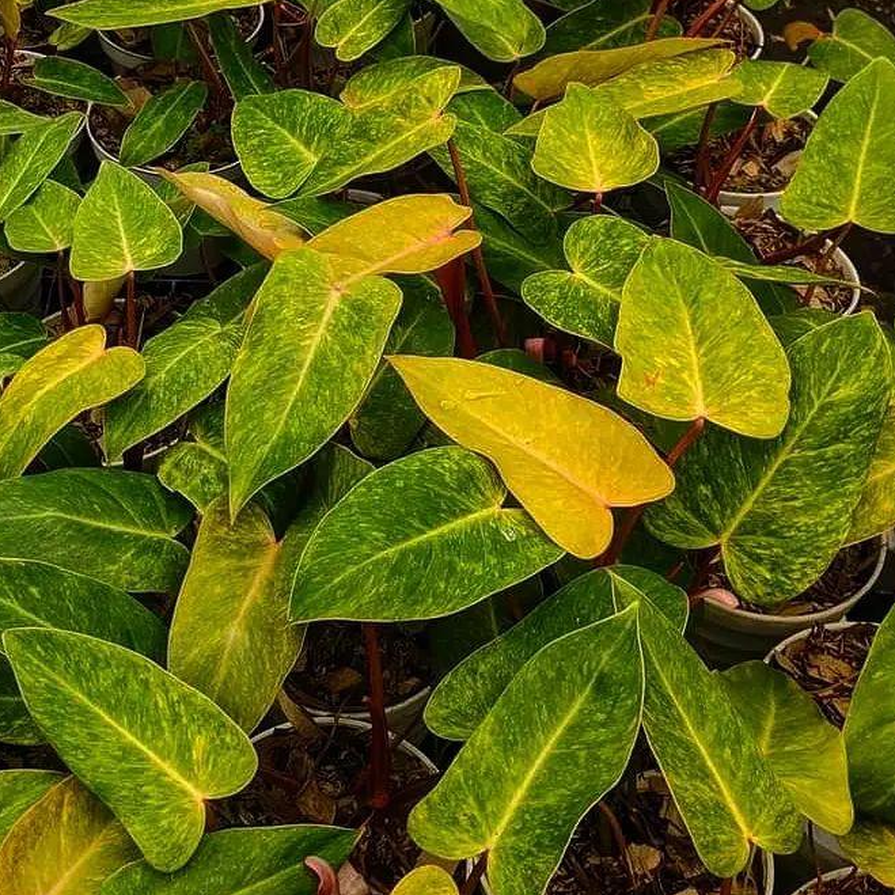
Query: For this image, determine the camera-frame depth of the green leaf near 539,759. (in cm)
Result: approximately 102 cm
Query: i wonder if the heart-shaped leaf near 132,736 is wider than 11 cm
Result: no
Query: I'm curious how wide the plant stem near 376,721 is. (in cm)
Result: approximately 1 cm
